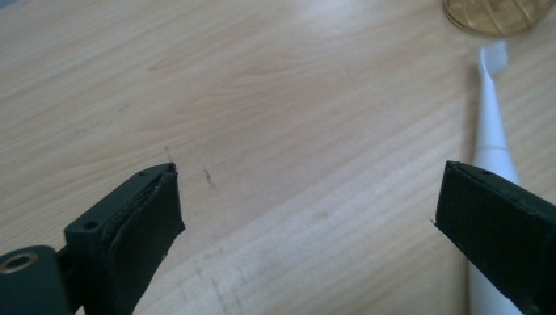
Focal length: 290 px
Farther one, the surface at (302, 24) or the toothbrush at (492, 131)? the surface at (302, 24)
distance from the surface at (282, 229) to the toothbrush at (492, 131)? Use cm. 13.7 centimeters
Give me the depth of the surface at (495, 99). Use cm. 17.8 centimeters
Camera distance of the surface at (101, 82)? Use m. 0.246 meters
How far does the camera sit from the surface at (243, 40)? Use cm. 24.5 centimeters
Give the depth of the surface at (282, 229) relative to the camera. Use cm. 17.4 centimeters
